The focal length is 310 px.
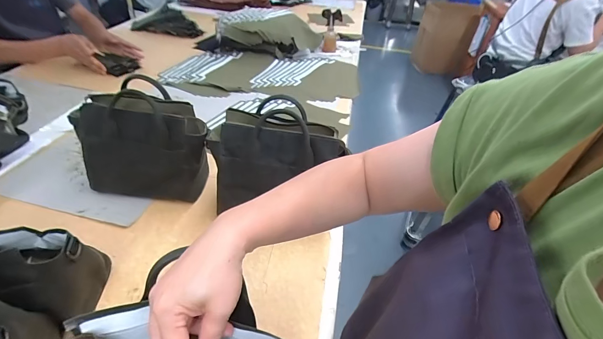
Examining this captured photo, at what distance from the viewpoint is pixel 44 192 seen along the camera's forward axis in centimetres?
71.3

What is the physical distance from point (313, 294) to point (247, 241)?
327 mm

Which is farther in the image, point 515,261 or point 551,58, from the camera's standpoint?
point 551,58

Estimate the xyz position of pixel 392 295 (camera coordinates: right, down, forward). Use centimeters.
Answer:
(7.7, 10.7, 26.4)

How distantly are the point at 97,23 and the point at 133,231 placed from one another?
0.932 m

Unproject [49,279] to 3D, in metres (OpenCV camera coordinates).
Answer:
(-0.329, 0.143, 0.406)

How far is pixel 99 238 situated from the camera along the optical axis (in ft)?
1.972

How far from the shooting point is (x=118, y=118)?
2.049 ft

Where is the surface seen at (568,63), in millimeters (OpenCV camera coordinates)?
(176, -70, 204)

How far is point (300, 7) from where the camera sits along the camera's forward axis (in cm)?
187.8

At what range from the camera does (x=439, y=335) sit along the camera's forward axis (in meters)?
0.194

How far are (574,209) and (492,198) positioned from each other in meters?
0.038

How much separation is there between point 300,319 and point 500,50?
166.7cm

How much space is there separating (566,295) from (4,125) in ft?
3.266

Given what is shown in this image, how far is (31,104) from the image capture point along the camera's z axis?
884 millimetres

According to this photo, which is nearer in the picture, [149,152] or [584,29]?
[149,152]

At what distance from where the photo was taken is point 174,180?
0.662 metres

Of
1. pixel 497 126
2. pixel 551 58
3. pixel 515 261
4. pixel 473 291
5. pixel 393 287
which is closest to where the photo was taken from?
pixel 515 261

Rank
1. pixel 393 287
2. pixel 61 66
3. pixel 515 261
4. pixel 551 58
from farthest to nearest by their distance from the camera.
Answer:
pixel 551 58
pixel 61 66
pixel 393 287
pixel 515 261

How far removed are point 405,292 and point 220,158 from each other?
1.468ft

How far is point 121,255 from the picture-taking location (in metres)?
0.588

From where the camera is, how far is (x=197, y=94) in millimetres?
1079

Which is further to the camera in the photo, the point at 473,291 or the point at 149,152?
the point at 149,152
